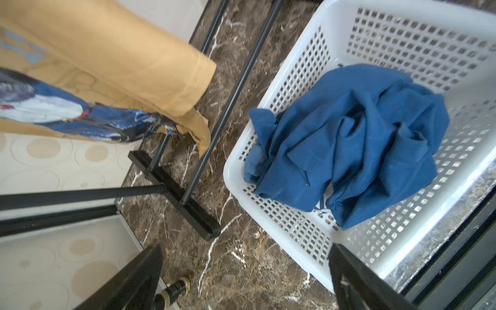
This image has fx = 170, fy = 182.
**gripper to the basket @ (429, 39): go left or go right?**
right

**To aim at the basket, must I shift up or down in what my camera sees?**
up

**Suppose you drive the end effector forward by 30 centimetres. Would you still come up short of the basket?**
no

